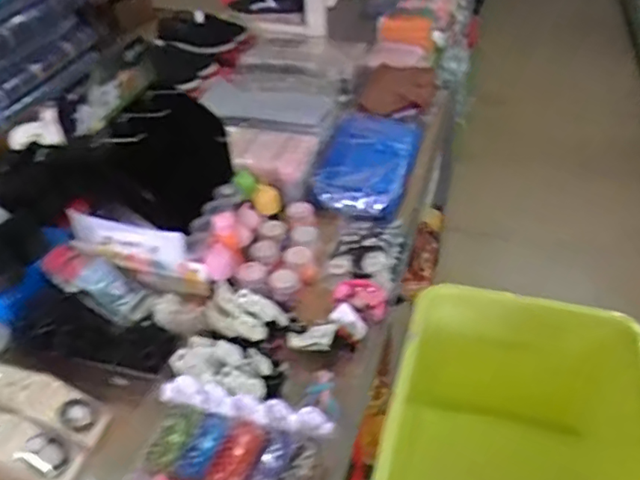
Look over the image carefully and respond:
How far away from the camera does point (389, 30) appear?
2394 mm

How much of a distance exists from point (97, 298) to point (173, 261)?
6.46 inches

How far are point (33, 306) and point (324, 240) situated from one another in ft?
2.007

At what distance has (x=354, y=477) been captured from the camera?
1415 millimetres

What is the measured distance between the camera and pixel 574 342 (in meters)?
1.117

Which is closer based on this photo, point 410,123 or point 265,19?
point 410,123

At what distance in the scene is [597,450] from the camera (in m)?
1.229

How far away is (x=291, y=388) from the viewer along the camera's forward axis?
1009mm

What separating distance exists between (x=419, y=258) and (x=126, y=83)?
4.153 ft

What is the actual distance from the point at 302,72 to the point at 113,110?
33.30 inches

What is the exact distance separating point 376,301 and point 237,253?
300 mm

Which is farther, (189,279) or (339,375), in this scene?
(189,279)

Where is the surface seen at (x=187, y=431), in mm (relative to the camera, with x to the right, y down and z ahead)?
(-215, 311, 951)

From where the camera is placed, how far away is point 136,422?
98.0 centimetres

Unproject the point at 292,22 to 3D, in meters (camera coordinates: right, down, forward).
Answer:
(-0.096, -0.772, 2.074)

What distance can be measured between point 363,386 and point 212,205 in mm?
534

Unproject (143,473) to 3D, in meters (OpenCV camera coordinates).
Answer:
(-0.255, 0.338, 0.853)

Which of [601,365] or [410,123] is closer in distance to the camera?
[601,365]

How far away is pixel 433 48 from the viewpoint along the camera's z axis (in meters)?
2.361

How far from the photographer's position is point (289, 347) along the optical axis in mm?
1031

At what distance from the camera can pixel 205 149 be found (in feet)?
4.407

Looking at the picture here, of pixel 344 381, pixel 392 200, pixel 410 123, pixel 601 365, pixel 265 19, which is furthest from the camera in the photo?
pixel 265 19

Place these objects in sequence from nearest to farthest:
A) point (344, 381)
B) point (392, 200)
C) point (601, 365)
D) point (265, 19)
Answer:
1. point (344, 381)
2. point (601, 365)
3. point (392, 200)
4. point (265, 19)
